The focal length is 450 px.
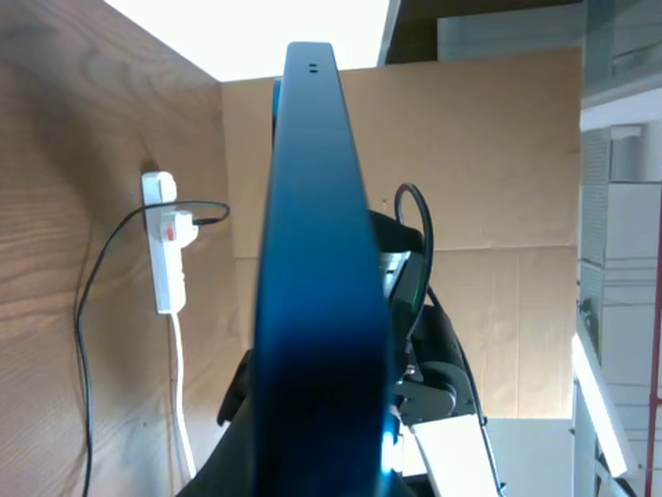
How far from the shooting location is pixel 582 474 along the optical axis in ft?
11.12

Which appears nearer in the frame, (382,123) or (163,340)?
(163,340)

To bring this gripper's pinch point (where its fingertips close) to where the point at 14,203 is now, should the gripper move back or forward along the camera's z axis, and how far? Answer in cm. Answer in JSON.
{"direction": "forward", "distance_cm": 27.7}

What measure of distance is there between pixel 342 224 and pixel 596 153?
359.7cm

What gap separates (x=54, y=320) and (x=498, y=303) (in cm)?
88.9

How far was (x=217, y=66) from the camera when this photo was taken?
35.07 inches

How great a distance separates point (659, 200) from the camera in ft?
9.30

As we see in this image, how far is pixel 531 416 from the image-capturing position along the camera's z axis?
3.496ft

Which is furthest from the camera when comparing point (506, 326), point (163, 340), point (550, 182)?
point (506, 326)

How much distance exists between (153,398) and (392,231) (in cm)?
48.5

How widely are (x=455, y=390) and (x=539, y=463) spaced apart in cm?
380.1

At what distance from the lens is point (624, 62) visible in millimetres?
2766

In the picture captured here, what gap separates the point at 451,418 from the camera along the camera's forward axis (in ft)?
1.12

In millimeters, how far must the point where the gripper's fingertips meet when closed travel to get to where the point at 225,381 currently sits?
920

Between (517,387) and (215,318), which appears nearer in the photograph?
(215,318)

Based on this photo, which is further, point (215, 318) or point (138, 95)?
point (215, 318)

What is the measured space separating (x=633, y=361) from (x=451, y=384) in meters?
3.28

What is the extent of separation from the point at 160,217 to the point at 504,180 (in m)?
0.71

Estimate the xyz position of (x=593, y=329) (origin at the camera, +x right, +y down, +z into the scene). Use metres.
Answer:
(1.725, 0.532, 3.036)

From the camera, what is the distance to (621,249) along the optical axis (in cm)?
289.8

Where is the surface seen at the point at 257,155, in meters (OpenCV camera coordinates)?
(-0.173, -0.216, 1.034)

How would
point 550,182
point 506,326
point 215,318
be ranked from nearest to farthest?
point 215,318, point 550,182, point 506,326

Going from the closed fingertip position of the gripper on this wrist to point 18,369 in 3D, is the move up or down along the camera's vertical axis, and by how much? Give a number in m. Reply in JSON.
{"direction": "down", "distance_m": 0.070}

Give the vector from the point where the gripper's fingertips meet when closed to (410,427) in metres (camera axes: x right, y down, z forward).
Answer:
(0.067, 0.104, 0.253)

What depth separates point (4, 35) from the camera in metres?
0.37

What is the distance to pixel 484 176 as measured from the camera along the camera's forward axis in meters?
0.98

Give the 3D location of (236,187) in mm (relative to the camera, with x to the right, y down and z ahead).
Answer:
(-225, -145, 1050)
